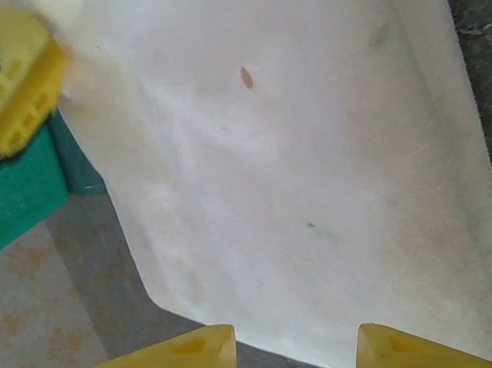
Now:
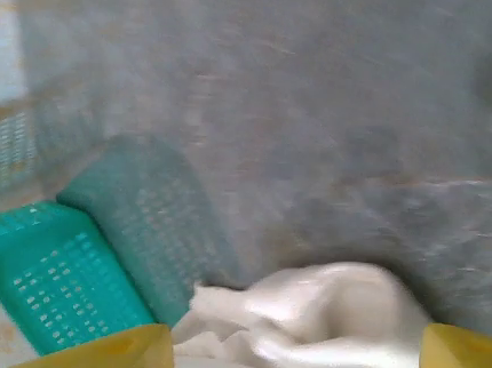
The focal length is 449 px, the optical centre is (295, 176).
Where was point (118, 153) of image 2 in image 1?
out of view
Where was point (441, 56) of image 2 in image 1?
out of view
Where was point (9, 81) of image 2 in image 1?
out of view
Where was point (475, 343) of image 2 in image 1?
on the gripper
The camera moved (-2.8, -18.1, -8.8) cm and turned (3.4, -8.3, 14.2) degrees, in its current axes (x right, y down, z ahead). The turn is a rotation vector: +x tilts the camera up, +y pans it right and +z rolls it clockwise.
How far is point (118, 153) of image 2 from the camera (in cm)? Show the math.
Same point in image 1: out of view, so can't triangulate
Depth by eye ≈ 28.9 cm
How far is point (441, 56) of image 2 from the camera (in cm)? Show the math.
Same point in image 1: out of view, so can't triangulate
Depth by eye ≈ 9.5 cm
